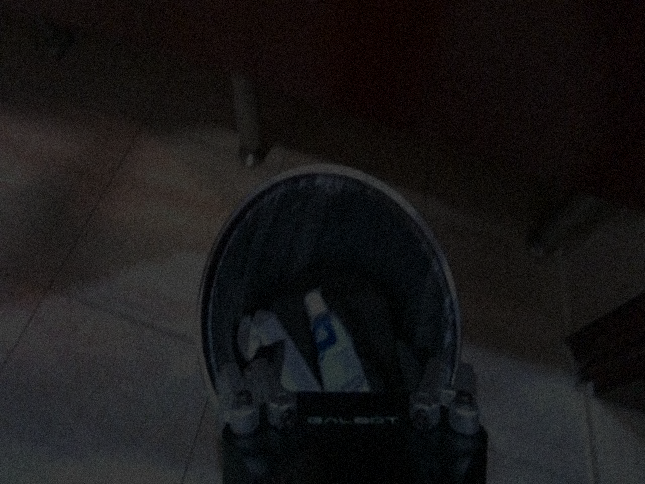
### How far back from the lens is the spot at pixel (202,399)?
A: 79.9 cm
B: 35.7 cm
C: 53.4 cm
C

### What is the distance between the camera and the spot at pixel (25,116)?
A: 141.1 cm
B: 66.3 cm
B

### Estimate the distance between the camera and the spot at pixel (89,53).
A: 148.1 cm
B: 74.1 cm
B

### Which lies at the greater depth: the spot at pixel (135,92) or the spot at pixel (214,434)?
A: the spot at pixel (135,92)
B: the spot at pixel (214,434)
A

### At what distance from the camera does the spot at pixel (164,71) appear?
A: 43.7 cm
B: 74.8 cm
B

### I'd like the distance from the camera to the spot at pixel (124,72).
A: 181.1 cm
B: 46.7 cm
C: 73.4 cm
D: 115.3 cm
C

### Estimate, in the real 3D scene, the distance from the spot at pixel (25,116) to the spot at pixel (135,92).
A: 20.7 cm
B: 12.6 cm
A

